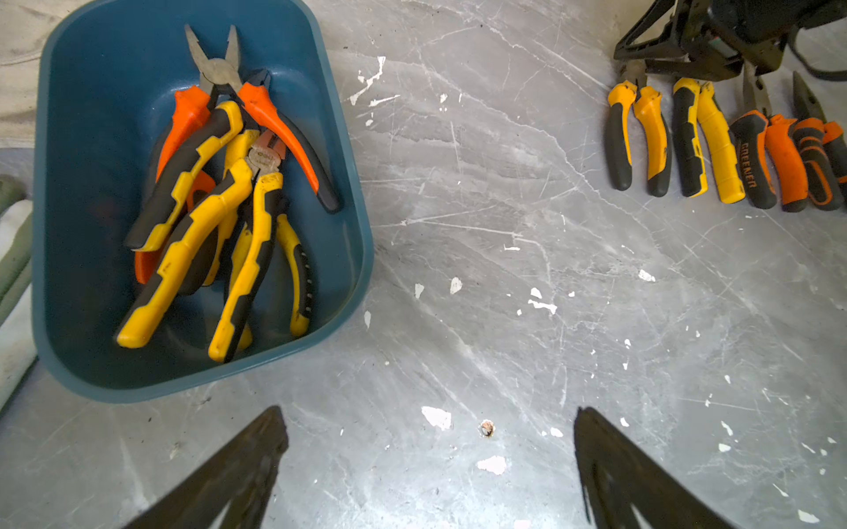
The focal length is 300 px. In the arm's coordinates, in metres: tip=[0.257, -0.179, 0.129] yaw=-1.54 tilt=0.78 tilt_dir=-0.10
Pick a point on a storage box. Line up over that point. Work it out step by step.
Storage box: at (92, 320)
Spot straight below the gripper: (404, 386)
Error right in the picture ≈ -0.173 m
Error up in the picture ≈ 0.038 m
Picture right, in the arm's axes = (cos(yaw), sin(yaw)) = (cos(-1.54), sin(-1.54)) = (0.031, -1.000)
Picture up, in the arm's axes = (-sin(yaw), cos(yaw)) = (1.000, 0.031)
Move = error right × picture right + error up × picture up = -0.173 × (0.031, -1.000) + 0.038 × (1.000, 0.031) = (0.033, 0.174) m
New position = tip + move = (0.257, -0.179) + (0.033, 0.174) = (0.290, -0.005) m
Distance to move = √(0.033² + 0.174²) = 0.177 m
Lined up before the move (within 0.02 m)? 0.177 ≥ 0.02, so no
